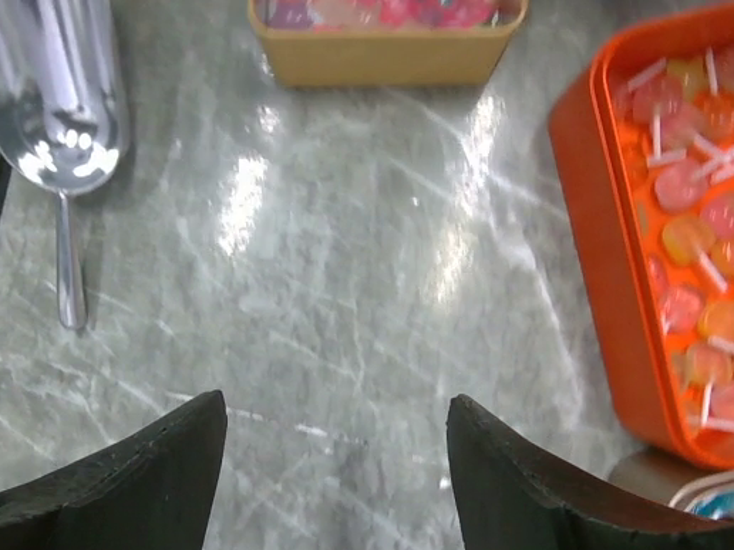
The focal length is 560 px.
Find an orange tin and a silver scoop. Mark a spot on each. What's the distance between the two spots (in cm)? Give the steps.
Orange tin: at (612, 216), depth ≈ 23.3 cm
Silver scoop: at (46, 53), depth ≈ 24.5 cm
Difference in the image plane ≈ 25.6 cm
Depth difference = 24.5 - 23.3 = 1.2 cm
Distance = sqrt(difference in the image plane^2 + depth difference^2) = sqrt(25.6^2 + 1.2^2) = 25.6 cm
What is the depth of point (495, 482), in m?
0.09
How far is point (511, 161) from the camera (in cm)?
27.9
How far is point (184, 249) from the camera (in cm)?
28.4
